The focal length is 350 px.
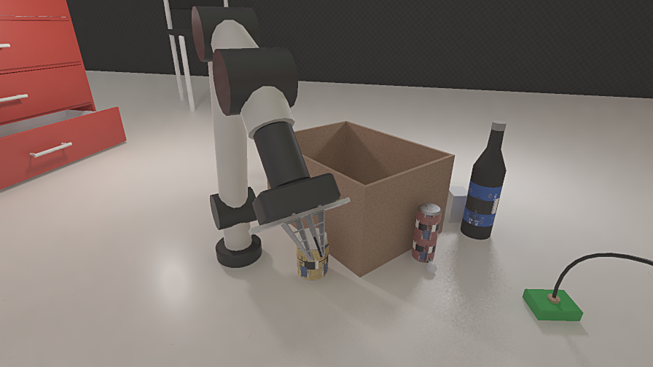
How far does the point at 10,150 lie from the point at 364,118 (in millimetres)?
1562

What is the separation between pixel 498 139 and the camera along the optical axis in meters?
0.808

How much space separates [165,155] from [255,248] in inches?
34.03

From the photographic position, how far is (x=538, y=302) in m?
0.664

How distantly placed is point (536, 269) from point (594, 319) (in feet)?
0.495

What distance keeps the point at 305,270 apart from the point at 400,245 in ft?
0.781

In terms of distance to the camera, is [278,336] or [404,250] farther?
[404,250]

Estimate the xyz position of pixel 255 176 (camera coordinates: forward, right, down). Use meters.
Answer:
(1.256, -0.257, -0.025)

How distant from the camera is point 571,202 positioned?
1.093 metres

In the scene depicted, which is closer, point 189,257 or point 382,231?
point 382,231

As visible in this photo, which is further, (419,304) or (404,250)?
(404,250)

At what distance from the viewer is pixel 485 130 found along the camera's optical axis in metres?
1.811

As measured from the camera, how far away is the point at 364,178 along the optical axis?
1.115 m

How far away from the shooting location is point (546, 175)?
4.218ft

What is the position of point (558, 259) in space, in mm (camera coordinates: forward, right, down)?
(826, 553, 181)

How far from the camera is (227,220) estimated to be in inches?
29.06

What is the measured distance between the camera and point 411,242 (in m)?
0.850
